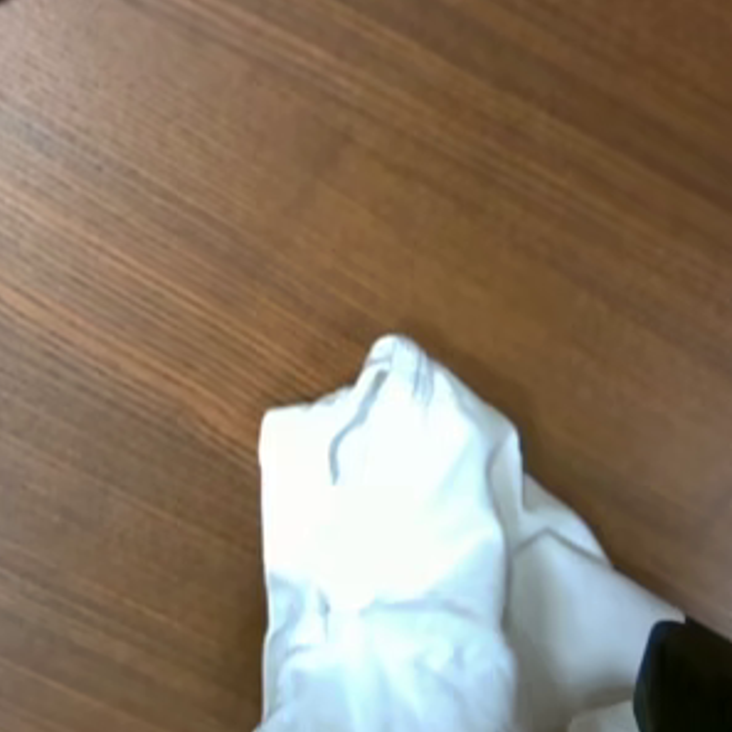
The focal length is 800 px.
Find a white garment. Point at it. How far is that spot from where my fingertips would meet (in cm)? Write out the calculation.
Where the fingertips would meet: at (249, 662), depth ≈ 9.5 cm
White garment: at (462, 622), depth ≈ 22.1 cm
Ahead = object depth - fingertip depth = 22.1 - 9.5 = 12.6 cm
Right of the fingertips ≈ 5.8 cm
Down from the fingertips ≈ 3.3 cm
Distance = √(ahead² + right² + down²) = √(12.6² + 5.8² + 3.3²) = 14.3 cm
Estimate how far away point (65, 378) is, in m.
0.243
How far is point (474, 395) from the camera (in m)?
0.228
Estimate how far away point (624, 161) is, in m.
0.239
